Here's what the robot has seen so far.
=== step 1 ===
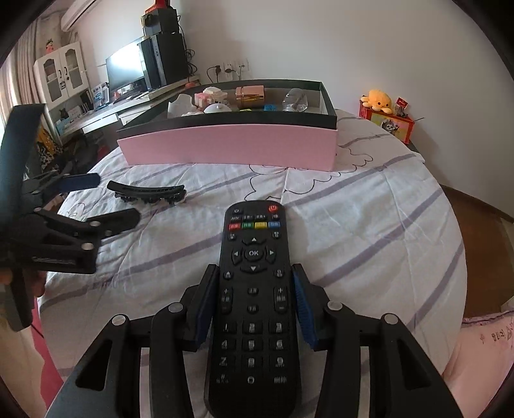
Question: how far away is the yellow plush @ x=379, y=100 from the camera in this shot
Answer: 75.4 centimetres

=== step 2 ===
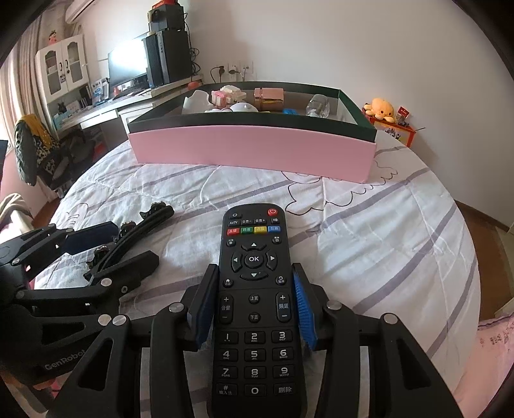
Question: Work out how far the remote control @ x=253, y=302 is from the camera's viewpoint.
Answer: 9.4 centimetres

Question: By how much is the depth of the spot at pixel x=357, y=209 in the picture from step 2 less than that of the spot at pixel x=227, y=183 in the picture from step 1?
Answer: 3.5 centimetres

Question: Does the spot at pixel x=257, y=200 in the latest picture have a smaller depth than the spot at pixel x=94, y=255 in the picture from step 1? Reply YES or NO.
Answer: NO

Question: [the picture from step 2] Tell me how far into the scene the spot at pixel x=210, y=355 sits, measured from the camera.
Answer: 8.3 centimetres

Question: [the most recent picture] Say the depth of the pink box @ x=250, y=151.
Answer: 18.3 centimetres

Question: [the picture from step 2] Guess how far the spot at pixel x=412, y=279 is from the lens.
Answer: 9.9 centimetres

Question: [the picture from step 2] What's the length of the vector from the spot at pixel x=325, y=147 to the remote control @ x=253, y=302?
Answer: 14.1 centimetres

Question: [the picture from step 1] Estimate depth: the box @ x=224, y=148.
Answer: 19.4 centimetres

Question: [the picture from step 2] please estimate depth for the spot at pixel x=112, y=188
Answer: 18.7 centimetres

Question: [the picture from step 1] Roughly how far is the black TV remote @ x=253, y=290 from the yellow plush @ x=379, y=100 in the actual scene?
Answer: 116.3 centimetres

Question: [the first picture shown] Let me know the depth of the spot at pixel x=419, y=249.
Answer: 11.0 centimetres

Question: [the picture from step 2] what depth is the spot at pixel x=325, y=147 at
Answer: 16.0 centimetres

